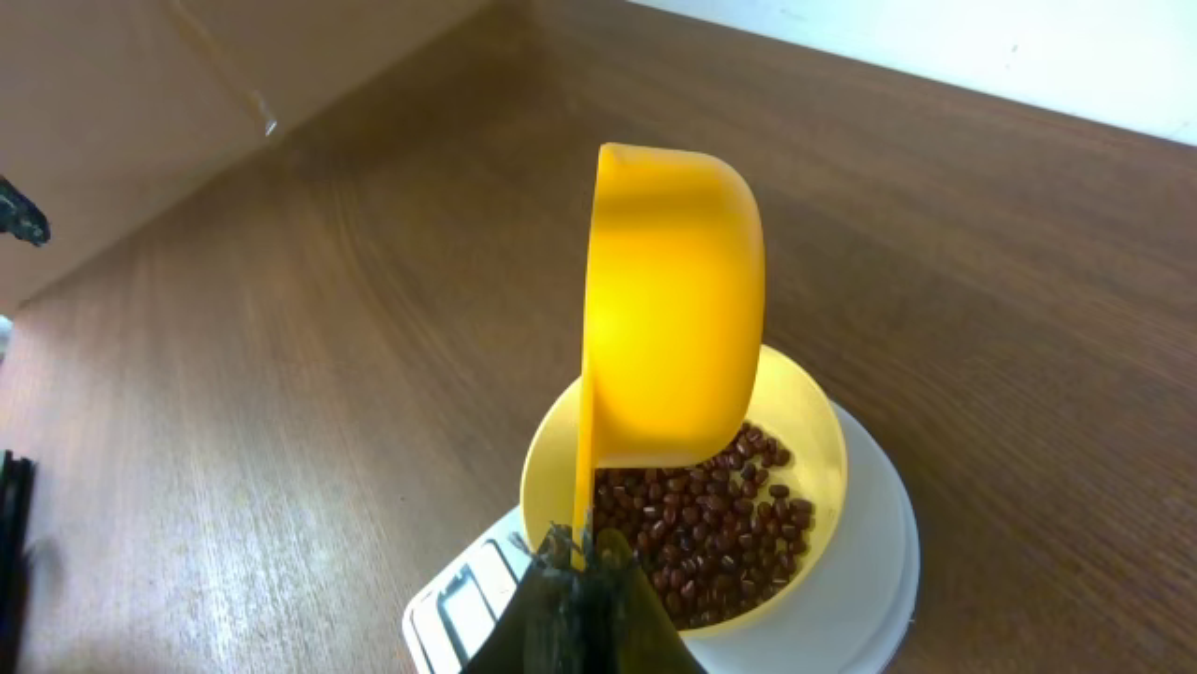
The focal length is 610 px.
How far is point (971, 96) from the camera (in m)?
0.414
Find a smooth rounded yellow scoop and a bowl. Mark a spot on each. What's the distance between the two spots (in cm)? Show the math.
Smooth rounded yellow scoop: at (676, 268), depth ~ 10.3 cm
Bowl: at (792, 410), depth ~ 23.9 cm
Difference in the image plane ~ 7.6 cm
Depth difference = 23.9 - 10.3 = 13.6 cm
Distance = sqrt(difference in the image plane**2 + depth difference**2) = sqrt(7.6**2 + 13.6**2) = 15.6 cm
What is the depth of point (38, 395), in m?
0.592
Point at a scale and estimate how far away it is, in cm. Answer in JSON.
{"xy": [833, 630], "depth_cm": 21.2}
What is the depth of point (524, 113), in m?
0.620
